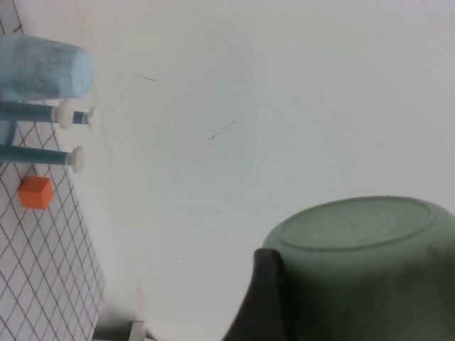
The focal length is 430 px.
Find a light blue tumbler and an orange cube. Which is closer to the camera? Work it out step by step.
Light blue tumbler: pixel (45, 67), depth ≈ 49.0 cm
Orange cube: pixel (35, 192), depth ≈ 65.8 cm
Compare the depths: 49.0 < 65.8
Answer: light blue tumbler
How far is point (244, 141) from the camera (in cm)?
73.0
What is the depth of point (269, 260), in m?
0.11
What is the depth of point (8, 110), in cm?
49.7
